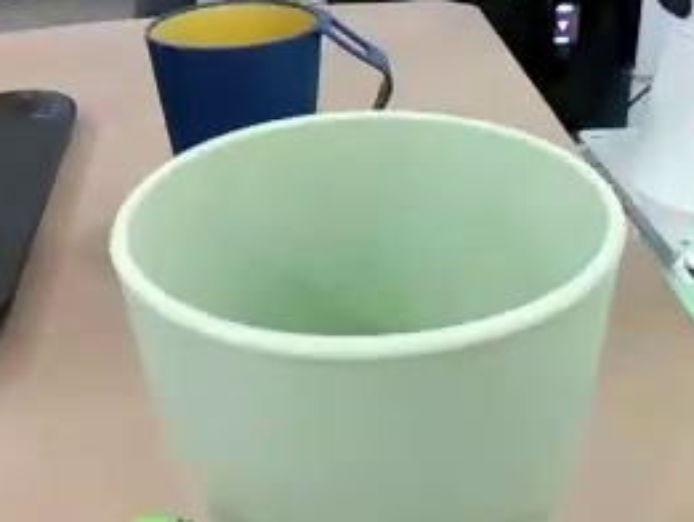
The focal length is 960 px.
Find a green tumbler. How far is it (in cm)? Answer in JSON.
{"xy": [370, 294], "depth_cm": 21.1}
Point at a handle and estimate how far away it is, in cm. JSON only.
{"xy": [336, 27], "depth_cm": 41.6}
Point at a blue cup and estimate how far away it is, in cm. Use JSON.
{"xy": [235, 67], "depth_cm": 37.8}
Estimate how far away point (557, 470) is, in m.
0.161
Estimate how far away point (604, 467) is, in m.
0.334
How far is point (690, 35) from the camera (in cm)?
72.5
